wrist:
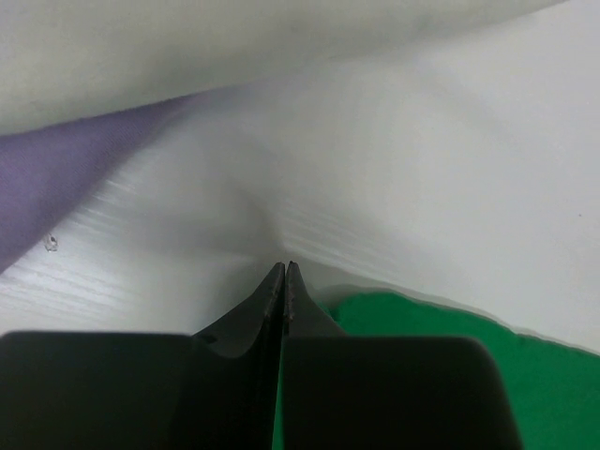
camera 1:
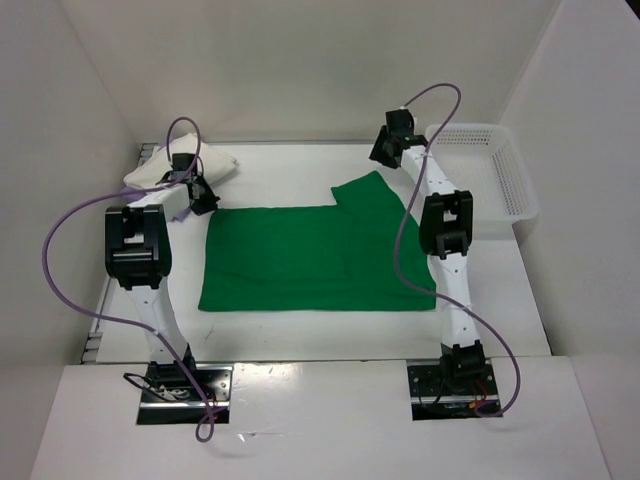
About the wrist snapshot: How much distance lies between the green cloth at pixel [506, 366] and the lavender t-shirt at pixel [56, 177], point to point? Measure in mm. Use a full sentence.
The estimated distance from the lavender t-shirt at pixel [56, 177] to the green cloth at pixel [506, 366] is 254 mm.
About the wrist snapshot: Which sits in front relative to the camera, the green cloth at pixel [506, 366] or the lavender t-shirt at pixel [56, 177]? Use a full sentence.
Comparing the green cloth at pixel [506, 366] with the lavender t-shirt at pixel [56, 177], the nearer to the camera is the lavender t-shirt.
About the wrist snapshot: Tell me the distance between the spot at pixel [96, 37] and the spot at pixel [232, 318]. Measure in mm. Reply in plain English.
Straight-line distance, the spot at pixel [96, 37] to the spot at pixel [232, 318]: 65 mm.
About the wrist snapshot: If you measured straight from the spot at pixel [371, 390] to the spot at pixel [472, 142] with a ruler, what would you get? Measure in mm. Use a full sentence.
The direct distance between the spot at pixel [371, 390] and the spot at pixel [472, 142] works out to 169 mm.
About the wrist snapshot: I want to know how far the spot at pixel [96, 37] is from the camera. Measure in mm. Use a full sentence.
Measured from the camera, the spot at pixel [96, 37] is 67 mm away.
